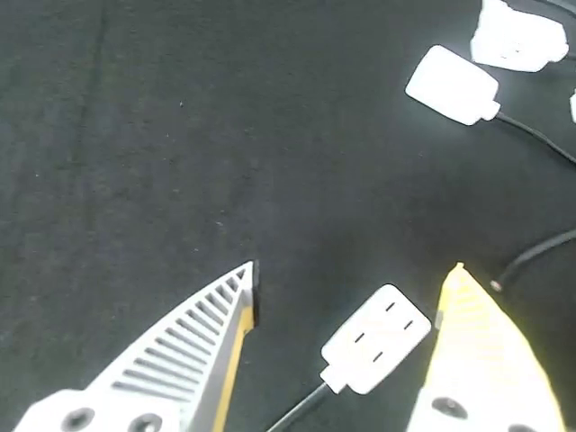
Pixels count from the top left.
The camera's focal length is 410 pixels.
How much farther away does point <257, 22> sit than the outlet socket at <378, 337>? Give it in metres. Just the number.
0.100
From the camera, how far is point <164, 312>? Give it in metres. Just the number.
0.225
Give me the depth of point <517, 396>. Give it in metres. Just the number.
0.080
in the picture how much farther away point <292, 59> is than point <430, 403>
Give it in metres. Just the number.
0.237
In the actual world, the outlet socket at <378, 337> is how far from point <164, 312>? Give it in metres. Just the number.
0.120
